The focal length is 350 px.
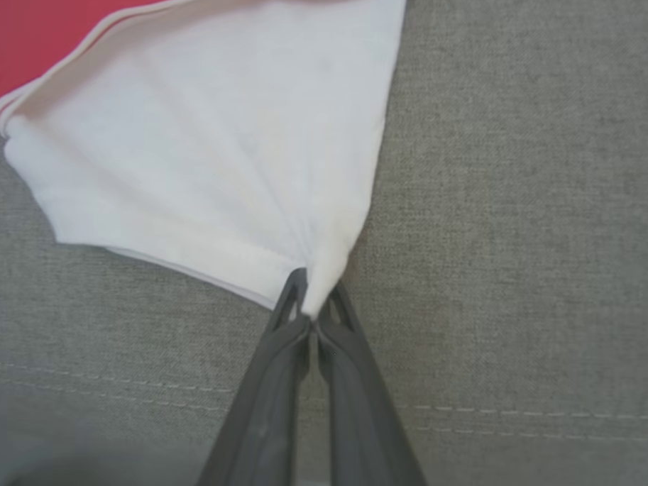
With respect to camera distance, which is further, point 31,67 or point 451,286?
point 31,67

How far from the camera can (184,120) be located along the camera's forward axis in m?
0.118

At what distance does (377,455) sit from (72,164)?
13.0 cm

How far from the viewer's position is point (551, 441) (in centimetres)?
9.7

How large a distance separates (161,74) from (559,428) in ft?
0.554

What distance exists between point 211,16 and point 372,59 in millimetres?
60

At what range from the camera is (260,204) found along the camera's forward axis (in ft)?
0.364

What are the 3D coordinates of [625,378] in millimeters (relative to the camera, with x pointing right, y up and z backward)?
(84, -38, -94)

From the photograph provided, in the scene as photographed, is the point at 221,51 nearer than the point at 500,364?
No

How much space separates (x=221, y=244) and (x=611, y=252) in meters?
0.115

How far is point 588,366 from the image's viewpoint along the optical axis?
0.315 ft

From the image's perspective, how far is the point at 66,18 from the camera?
0.129m

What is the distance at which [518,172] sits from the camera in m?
0.102

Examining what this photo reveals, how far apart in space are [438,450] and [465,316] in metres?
0.039

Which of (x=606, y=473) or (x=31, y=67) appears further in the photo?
(x=31, y=67)

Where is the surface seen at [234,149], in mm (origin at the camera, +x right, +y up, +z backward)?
(-30, 31, -115)

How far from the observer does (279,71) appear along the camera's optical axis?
11.8 centimetres

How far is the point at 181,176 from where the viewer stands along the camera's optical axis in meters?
0.115

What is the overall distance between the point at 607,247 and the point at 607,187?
0.057ft

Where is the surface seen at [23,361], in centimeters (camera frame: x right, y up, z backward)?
(-10.7, -4.2, -12.0)

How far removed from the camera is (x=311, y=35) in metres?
0.119
